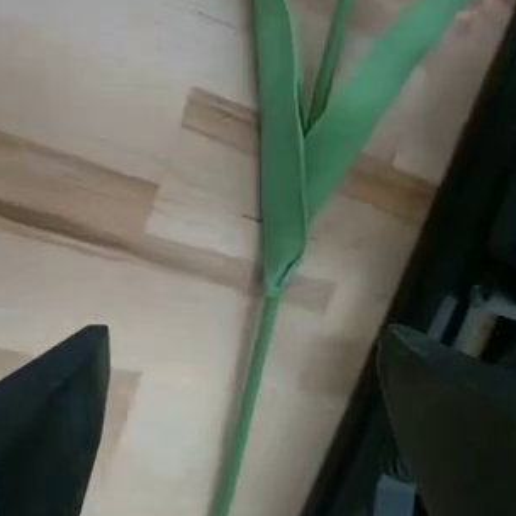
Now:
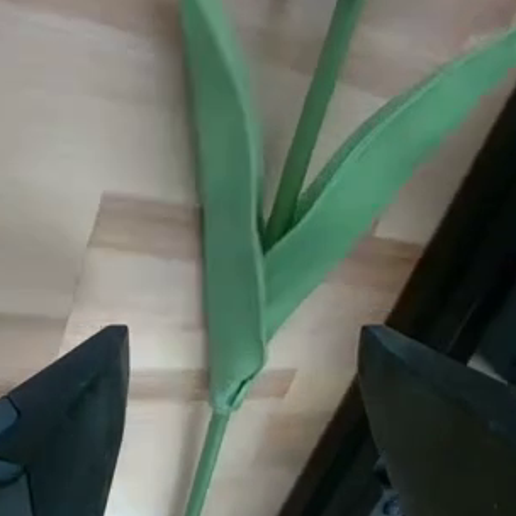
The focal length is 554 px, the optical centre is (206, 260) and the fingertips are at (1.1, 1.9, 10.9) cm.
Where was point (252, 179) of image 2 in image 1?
[296, 75]
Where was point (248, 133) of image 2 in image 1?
[292, 33]
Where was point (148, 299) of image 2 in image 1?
[218, 181]
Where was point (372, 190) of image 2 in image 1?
[379, 88]
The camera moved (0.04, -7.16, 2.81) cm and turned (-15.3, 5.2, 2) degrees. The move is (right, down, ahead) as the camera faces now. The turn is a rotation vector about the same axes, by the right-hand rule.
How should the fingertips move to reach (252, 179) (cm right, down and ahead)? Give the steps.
Same point in image 1: (296, 75)
Lens distortion: small
Without the rotation = (296, 75) rotated by (15.3, -5.2, -2) degrees = (244, -110)
Parallax in y = -110 - 179 = -289 px
Pixels from centre = -110 - 260 = -370 px
Depth = (focal length * move down - pixels from centre * move ahead) / parallax = (554 * (-7.16) - (-370) * 2.81) / (-289) = (-3966.64 - (-1039.7)) / (-289) = -2926.94 / (-289) = 10.1 cm
Right of the camera = (x - centre x) * depth / focal length = (252 - 206) * 10.1 / 554 = 0.8 cm
Down from the camera = (y - centre y) * depth / focal length = (179 - 260) * 10.1 / 554 = -1.5 cm
Offset = (right, down, depth) - fingertips = (0.8, -1.5, 10.1) - (1.1, 1.9, 10.9) = (-0.3, -3.4, -0.8) cm
Between the fingers? no
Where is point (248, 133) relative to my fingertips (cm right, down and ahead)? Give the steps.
Same point in image 1: (292, 33)
Lens distortion: small
Without the rotation = (292, 33) rotated by (15.3, -5.2, -2) degrees = (239, -165)
Parallax in y = -165 - 133 = -298 px
Pixels from centre = -165 - 260 = -425 px
Depth = (focal length * move down - pixels from centre * move ahead) / parallax = (554 * (-7.16) - (-425) * 2.81) / (-298) = (-3966.64 - (-1194.25)) / (-298) = -2772.39 / (-298) = 9.3 cm
Right of the camera = (x - centre x) * depth / focal length = (248 - 206) * 9.3 / 554 = 0.7 cm
Down from the camera = (y - centre y) * depth / focal length = (133 - 260) * 9.3 / 554 = -2.1 cm
Offset = (right, down, depth) - fingertips = (0.7, -2.1, 9.3) - (1.1, 1.9, 10.9) = (-0.4, -4.0, -1.6) cm
Between the fingers? no
